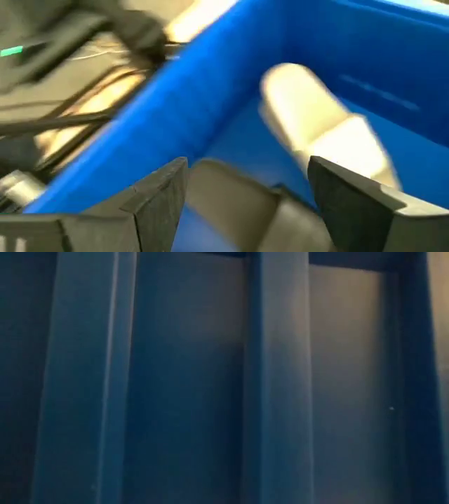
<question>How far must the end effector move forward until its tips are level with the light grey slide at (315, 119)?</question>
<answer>Something like 7.2 inches.</answer>
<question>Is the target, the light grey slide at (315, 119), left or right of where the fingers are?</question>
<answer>It's right for the light grey slide at (315, 119).</answer>
